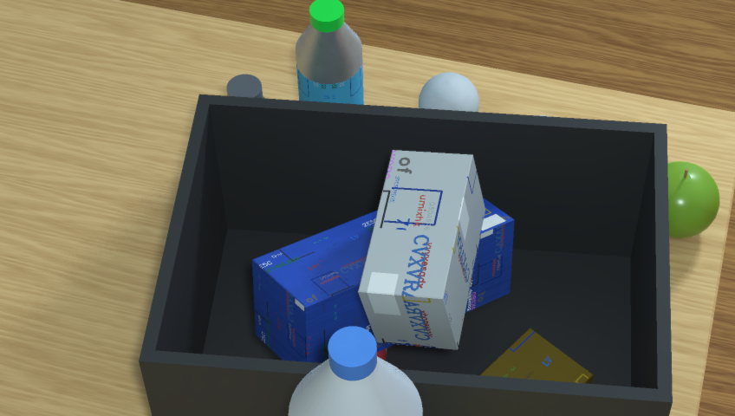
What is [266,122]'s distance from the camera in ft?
4.26

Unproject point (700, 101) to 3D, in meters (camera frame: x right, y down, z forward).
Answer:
(0.506, -0.161, 2.396)

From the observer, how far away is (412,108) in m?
1.28

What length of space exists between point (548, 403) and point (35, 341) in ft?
1.55

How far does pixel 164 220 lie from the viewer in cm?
142.8

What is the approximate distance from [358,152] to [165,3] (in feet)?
4.29

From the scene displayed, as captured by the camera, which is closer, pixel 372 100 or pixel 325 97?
pixel 325 97

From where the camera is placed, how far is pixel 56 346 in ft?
4.42

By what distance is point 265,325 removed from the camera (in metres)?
1.23

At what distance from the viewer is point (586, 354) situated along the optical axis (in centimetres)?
132.7

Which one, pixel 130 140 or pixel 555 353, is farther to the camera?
pixel 130 140

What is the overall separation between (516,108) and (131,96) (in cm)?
37.1

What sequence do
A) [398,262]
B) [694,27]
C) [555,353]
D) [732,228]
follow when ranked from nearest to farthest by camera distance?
1. [398,262]
2. [555,353]
3. [732,228]
4. [694,27]

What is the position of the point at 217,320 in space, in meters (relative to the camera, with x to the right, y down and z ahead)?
(-0.129, 0.097, 1.356)

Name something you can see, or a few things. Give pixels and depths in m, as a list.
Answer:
- bottle [329, 57]: 1.384 m

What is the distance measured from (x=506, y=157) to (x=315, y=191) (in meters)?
0.17

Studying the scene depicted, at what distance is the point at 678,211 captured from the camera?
1360mm

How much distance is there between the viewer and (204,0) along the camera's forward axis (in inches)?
100.46
